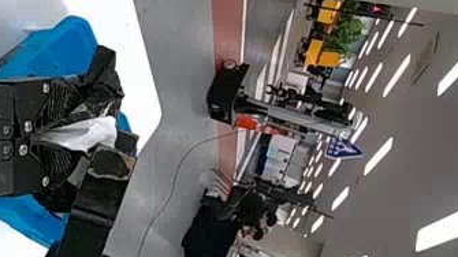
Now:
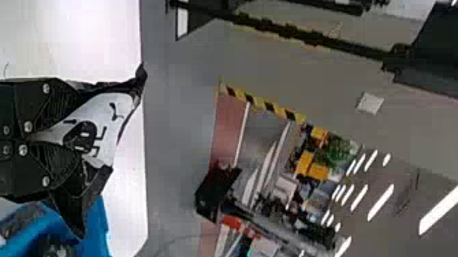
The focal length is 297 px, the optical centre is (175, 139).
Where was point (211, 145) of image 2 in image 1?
[213, 44]
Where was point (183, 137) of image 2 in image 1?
[183, 38]
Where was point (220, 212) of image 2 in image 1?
[234, 112]
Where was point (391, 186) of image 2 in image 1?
[408, 57]
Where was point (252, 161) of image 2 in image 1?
[258, 58]
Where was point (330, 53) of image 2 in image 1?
out of view
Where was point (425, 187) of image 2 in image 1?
[446, 48]
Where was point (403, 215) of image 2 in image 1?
[421, 82]
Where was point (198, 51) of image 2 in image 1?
out of view
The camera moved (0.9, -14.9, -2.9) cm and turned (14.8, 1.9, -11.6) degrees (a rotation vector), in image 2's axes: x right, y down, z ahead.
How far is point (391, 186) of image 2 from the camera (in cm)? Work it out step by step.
In image 1: (408, 57)
Lens distortion: small
With the camera's turn undone = (408, 57) rotated by (-14.8, -1.9, 11.6) degrees = (392, 181)
Disparity in y = 181 - 186 = -5 px, too small to triangulate
Estimated depth ≈ 621.0 cm
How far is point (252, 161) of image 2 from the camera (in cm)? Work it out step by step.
In image 1: (258, 58)
Lens distortion: small
With the camera's turn undone = (258, 58) rotated by (-14.8, -1.9, 11.6) degrees = (252, 153)
Disparity in y = 153 - 161 = -8 px, too small to triangulate
Estimated depth ≈ 525.3 cm
